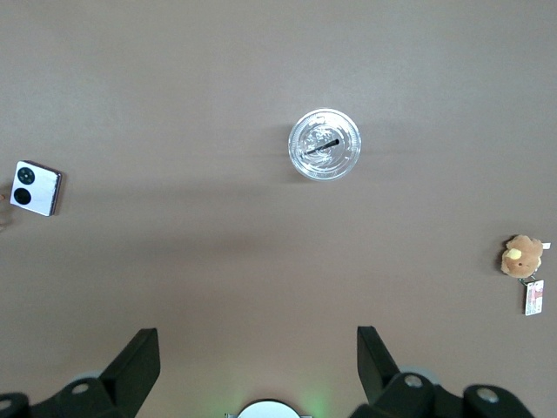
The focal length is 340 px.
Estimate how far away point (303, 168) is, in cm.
46.5
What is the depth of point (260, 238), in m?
0.631
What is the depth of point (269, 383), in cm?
69.5
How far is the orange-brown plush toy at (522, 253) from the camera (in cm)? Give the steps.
True size ≈ 7.6 cm
Opposite edges: (514, 277), (528, 238)
Size in the image = sqrt((528 - 514)^2 + (277 - 238)^2) = 41 px
Depth = focal length * true size / size in the image = 340 * 7.6 / 41 = 63.0 cm
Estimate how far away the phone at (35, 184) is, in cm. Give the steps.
True size ≈ 8.9 cm
Opposite edges: (29, 211), (41, 165)
Size in the image = sqrt((41 - 29)^2 + (211 - 165)^2) = 48 px
Depth = focal length * true size / size in the image = 340 * 8.9 / 48 = 63.0 cm
